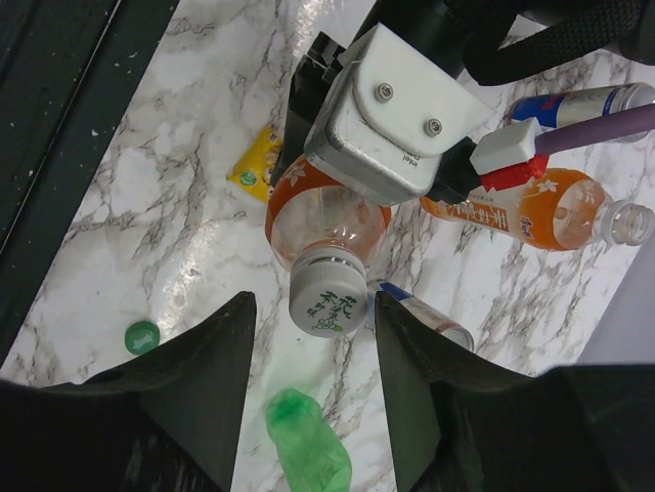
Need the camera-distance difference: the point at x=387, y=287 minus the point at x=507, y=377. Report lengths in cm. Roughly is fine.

36

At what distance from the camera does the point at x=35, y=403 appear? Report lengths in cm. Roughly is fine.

4

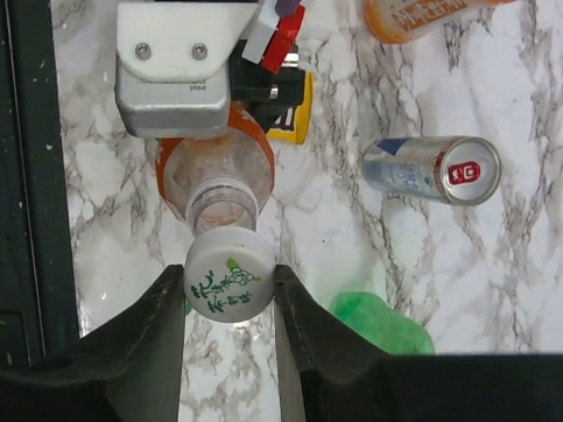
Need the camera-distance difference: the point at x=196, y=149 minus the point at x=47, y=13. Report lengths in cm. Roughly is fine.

-18

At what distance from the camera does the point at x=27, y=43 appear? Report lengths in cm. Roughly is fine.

37

